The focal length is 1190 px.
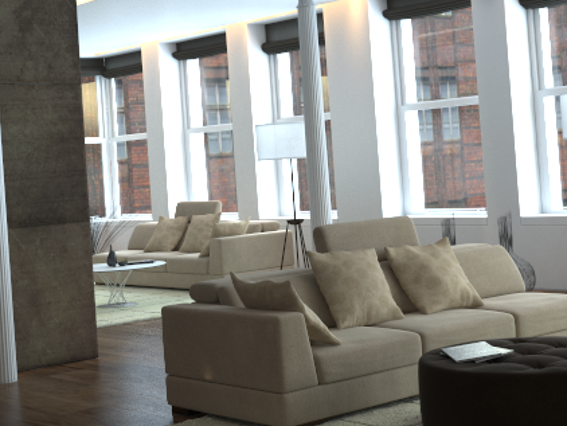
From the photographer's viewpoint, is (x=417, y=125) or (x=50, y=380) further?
(x=417, y=125)

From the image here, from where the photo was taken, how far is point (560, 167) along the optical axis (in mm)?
11228

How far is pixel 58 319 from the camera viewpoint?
27.9 feet

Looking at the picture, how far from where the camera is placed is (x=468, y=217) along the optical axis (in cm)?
1171

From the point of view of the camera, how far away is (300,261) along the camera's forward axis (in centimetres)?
1364

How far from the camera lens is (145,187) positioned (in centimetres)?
1649

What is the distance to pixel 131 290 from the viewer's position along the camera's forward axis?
13256mm

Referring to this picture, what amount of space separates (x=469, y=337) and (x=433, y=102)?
234 inches

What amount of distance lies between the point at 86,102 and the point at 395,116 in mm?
5824

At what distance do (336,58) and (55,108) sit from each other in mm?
5018

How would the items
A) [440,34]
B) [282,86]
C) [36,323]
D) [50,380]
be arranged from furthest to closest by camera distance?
[282,86] → [440,34] → [36,323] → [50,380]

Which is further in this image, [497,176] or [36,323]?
[497,176]

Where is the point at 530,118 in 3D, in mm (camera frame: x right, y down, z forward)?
(2336, -896, 11344)

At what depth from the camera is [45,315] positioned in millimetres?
8445

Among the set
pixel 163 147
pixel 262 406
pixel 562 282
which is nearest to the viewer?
pixel 262 406

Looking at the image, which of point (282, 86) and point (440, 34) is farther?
point (282, 86)

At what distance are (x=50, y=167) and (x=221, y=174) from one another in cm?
676

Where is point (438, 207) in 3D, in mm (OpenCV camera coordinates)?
(1605, -61, 12428)

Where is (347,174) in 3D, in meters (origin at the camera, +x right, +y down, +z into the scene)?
(0.69, -0.43, 12.93)

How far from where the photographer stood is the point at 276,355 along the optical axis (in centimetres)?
586

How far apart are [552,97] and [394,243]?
4.47 metres

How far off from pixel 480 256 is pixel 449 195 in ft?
15.0

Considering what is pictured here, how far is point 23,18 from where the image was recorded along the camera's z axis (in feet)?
27.3
